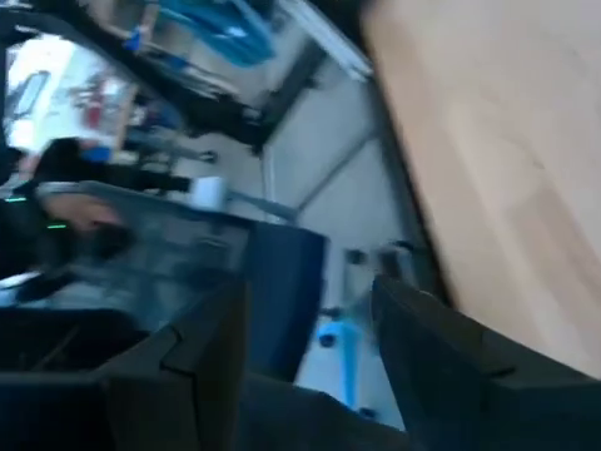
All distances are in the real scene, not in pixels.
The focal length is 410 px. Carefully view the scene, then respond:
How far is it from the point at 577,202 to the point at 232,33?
2.204 metres

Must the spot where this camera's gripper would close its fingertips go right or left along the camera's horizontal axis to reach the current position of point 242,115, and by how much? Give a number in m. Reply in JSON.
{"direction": "left", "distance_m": 0.103}

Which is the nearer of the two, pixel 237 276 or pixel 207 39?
pixel 237 276

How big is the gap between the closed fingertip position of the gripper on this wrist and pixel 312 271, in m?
1.025

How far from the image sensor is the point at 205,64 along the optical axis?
470.4cm

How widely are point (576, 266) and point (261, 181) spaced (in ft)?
9.330

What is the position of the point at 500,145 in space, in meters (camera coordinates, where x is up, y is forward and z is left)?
(0.058, 0.304, -0.145)

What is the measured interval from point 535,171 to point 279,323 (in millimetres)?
928

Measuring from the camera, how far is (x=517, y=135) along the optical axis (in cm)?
29.3

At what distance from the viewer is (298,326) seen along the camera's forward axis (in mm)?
1112

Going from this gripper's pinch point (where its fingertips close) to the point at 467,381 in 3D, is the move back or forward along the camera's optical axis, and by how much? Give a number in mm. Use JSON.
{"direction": "back", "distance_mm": 43}

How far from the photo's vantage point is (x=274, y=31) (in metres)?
2.166

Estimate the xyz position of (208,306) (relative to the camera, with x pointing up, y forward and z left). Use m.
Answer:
(-0.016, 0.082, 0.019)

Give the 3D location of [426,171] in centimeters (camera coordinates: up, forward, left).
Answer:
(4.8, 36.3, -11.0)

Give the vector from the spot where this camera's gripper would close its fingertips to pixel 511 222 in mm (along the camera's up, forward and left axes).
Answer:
(20, 171, -137)

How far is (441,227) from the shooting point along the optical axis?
333mm

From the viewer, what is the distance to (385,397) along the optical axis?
1.437 m

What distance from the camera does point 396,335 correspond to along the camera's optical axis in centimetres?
9.3

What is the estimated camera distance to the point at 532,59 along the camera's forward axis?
0.298m

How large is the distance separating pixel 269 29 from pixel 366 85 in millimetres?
1881

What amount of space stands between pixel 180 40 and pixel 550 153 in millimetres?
5749

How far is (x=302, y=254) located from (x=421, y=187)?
0.763 meters

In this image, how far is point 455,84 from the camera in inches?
14.15

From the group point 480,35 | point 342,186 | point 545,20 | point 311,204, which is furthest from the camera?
point 311,204

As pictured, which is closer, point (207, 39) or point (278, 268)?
point (278, 268)

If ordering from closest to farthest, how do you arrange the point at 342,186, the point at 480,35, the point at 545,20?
1. the point at 545,20
2. the point at 480,35
3. the point at 342,186

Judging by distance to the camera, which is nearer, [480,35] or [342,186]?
[480,35]
